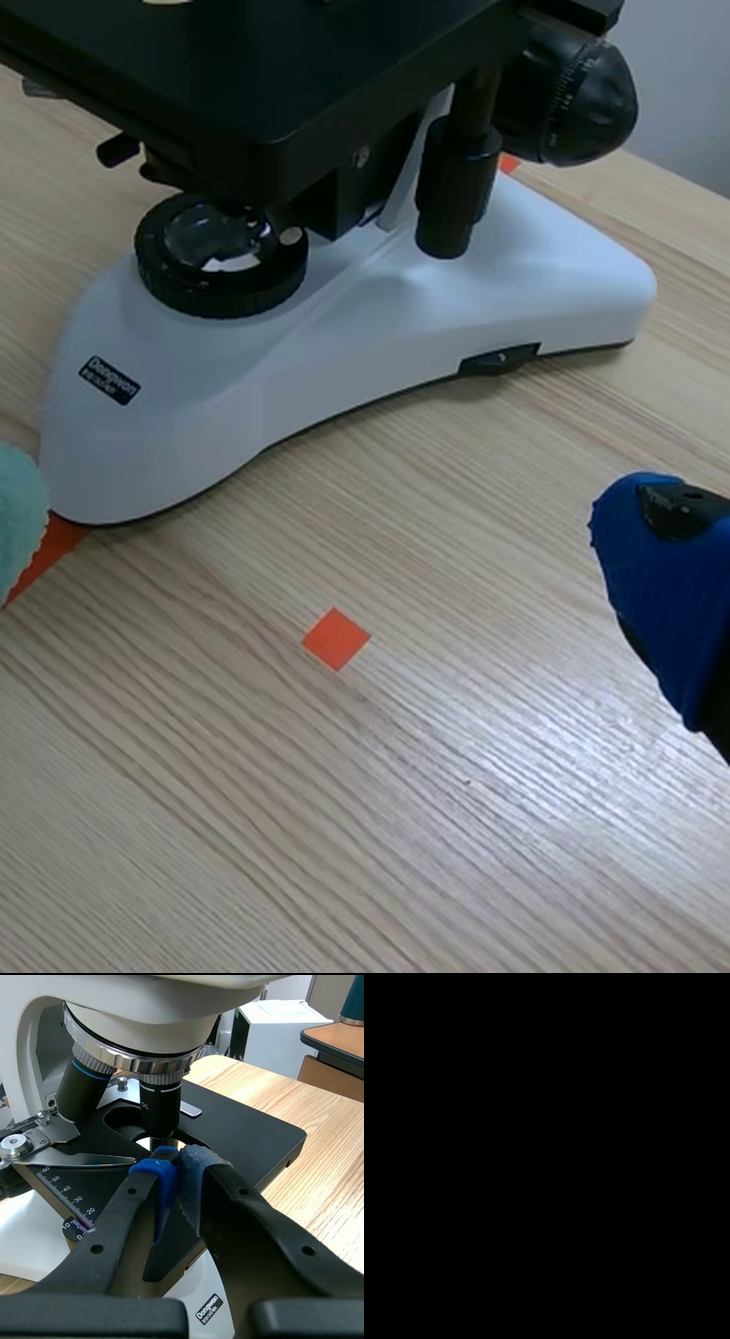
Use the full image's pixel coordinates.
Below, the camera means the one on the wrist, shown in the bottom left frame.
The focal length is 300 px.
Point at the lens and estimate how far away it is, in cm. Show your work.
Position in the image: (161, 1104)
Endpoints: (141, 1109), (179, 1109)
Size in the image = 179 - 141 = 38 px
Actual size ≈ 2.0 cm
Distance from the camera = focal length * actual size / size in the image = 300 * 2.0 / 38 = 15.8 cm
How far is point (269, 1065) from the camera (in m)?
1.687
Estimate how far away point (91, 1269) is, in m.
0.065
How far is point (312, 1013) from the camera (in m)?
1.667
